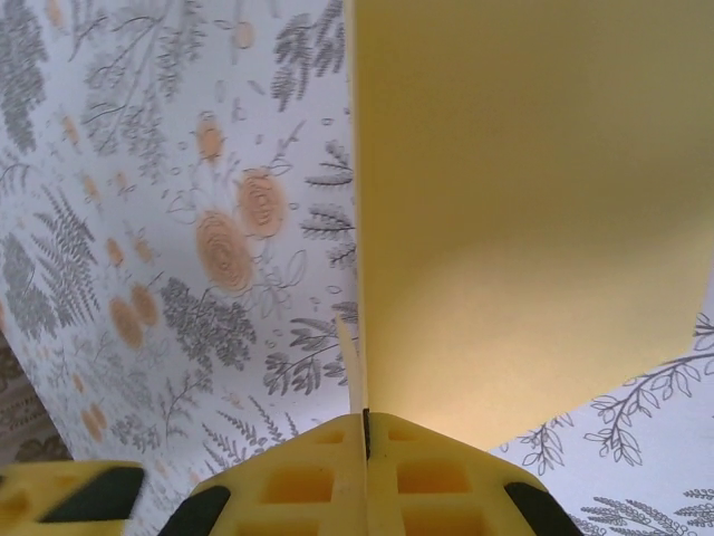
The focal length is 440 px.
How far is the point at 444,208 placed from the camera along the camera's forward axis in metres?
0.12

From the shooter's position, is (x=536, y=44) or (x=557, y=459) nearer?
(x=536, y=44)

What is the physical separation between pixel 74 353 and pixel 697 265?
1.532ft

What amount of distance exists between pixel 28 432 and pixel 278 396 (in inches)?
22.31

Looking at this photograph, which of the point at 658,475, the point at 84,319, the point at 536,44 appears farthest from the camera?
the point at 84,319

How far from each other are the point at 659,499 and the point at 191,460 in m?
0.30

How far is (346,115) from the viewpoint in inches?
5.75

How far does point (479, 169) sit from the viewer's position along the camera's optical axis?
0.12 meters

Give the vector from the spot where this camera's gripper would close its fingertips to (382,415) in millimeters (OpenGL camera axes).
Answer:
(3, 6, 6)

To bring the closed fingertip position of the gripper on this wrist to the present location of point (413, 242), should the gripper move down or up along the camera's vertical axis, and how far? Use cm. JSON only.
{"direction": "up", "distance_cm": 4.3}

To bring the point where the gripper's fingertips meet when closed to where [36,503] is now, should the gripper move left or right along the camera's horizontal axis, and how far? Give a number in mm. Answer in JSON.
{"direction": "left", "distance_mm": 92}

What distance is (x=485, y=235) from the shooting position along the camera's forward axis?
0.12 metres

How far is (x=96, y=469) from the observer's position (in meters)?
0.13

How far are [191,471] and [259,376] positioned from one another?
160mm

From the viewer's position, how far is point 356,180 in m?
0.15

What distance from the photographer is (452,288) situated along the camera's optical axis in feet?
0.42

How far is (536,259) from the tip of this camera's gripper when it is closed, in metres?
0.06

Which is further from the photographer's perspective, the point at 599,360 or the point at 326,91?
the point at 326,91

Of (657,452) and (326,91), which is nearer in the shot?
(657,452)

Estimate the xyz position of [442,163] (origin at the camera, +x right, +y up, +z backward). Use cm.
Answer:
(2.3, 2.9, -12.0)

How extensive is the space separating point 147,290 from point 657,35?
27.5cm

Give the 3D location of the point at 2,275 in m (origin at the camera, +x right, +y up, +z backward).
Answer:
(-0.381, -0.008, -0.459)

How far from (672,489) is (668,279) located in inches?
2.60

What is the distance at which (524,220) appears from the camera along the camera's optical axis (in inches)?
4.45

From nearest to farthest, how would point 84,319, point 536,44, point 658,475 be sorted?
point 536,44
point 658,475
point 84,319

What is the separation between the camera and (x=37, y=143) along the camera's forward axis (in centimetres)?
29.9

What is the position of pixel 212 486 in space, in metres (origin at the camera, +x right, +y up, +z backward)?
(-0.021, -0.031, -0.062)
